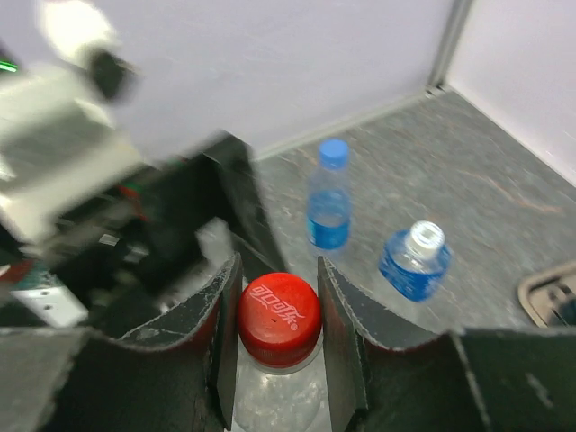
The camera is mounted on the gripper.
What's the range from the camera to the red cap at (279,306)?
~11.9 cm
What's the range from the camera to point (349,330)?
~7.8 cm
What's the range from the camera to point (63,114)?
~10.9 cm
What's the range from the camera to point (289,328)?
~11.3 cm
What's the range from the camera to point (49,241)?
~14.6 cm
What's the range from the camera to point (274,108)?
~70.0 cm
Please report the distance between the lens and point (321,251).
~53.5 cm
